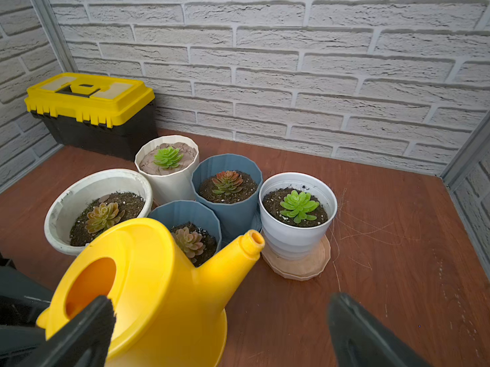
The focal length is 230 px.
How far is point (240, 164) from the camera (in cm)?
48.6
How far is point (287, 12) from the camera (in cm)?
52.2
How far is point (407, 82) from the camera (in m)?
0.518
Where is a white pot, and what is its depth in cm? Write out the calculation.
Position in the image: (292, 240)
Edge pixels: (261, 186), (322, 236)
Apparent size = sqrt((322 - 261)^2 + (236 - 186)^2) = 79 px
True size: about 13.2 cm
Depth = focal length * true size / apparent size = 230 * 13.2 / 79 = 38.4 cm
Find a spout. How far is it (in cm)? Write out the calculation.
Position in the image: (221, 274)
Edge pixels: (213, 256), (244, 277)
Apparent size = sqrt((244 - 213)^2 + (277 - 256)^2) = 37 px
True size: about 3.0 cm
Depth = focal length * true size / apparent size = 230 * 3.0 / 37 = 18.6 cm
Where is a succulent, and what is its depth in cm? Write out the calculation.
Position in the image: (297, 204)
Edge pixels: (280, 203), (313, 210)
Apparent size = sqrt((313 - 280)^2 + (210 - 203)^2) = 34 px
True size: about 5.8 cm
Depth = focal length * true size / apparent size = 230 * 5.8 / 34 = 39.2 cm
